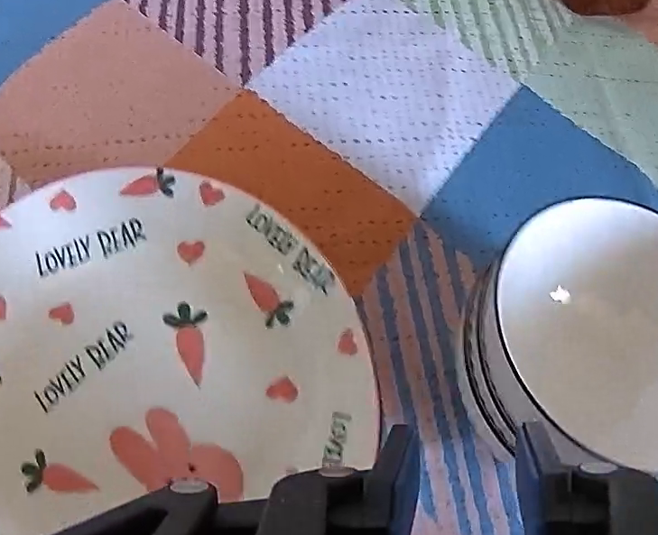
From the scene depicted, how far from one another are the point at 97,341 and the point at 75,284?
2.9 cm

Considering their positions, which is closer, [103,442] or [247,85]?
[103,442]

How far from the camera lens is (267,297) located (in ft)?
0.961

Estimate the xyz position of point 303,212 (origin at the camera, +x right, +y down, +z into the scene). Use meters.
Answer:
(-0.013, -0.028, 0.346)

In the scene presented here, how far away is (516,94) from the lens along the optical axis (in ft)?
1.312

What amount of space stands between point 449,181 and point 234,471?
19.5cm

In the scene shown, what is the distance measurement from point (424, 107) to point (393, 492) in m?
0.315

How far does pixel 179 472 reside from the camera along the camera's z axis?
264 mm

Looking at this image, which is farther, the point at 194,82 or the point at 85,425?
the point at 194,82

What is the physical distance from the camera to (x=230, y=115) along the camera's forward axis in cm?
36.8

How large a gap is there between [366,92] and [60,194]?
0.188m

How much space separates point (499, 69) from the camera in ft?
1.334

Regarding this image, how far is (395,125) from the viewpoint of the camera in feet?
1.238

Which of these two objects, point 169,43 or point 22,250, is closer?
point 22,250

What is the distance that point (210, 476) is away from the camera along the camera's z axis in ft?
0.868

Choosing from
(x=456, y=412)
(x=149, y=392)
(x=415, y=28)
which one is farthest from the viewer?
(x=415, y=28)

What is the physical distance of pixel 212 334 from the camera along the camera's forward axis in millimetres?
290

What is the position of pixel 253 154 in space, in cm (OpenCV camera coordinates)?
(-4.2, -6.0, 35.9)

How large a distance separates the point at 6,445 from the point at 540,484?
238 mm

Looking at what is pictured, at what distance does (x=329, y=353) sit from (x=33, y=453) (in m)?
0.135

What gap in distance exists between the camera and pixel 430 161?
1.214ft

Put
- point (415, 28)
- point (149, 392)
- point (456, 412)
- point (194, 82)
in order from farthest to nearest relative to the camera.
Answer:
point (415, 28), point (194, 82), point (456, 412), point (149, 392)

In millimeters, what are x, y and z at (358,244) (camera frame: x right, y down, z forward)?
(15, -12, 342)
